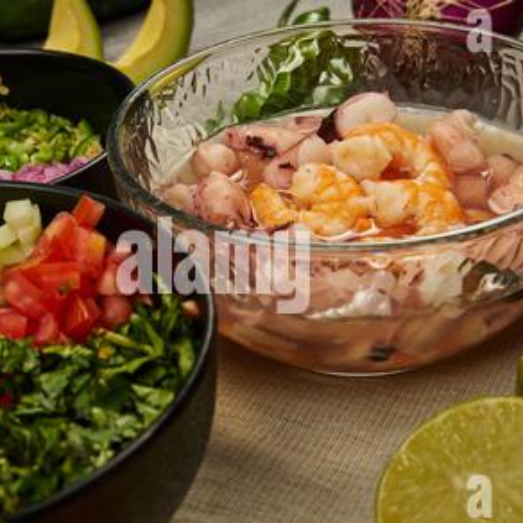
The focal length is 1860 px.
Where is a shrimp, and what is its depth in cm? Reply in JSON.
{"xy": [400, 192], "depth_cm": 52.6}
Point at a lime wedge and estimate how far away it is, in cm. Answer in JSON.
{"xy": [479, 471], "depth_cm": 46.5}
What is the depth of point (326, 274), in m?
0.50
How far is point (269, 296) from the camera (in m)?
0.51
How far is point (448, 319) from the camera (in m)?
0.51
